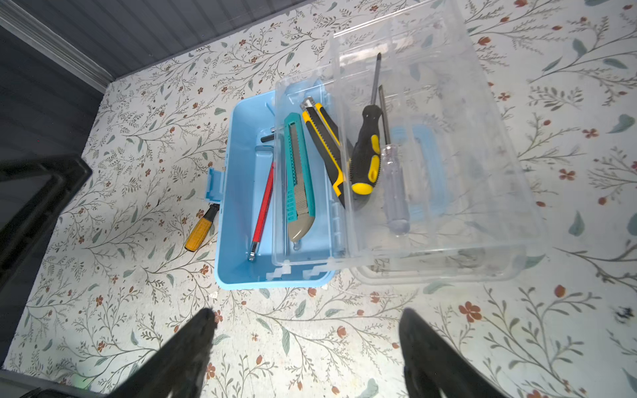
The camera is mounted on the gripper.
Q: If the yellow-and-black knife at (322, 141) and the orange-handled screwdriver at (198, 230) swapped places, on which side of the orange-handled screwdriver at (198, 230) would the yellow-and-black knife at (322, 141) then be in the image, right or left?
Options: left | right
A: left
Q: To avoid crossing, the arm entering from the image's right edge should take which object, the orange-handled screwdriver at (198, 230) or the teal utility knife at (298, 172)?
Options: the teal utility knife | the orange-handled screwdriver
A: the teal utility knife
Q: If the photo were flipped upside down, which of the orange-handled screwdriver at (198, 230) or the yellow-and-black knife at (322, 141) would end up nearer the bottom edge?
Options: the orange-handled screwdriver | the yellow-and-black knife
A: the yellow-and-black knife
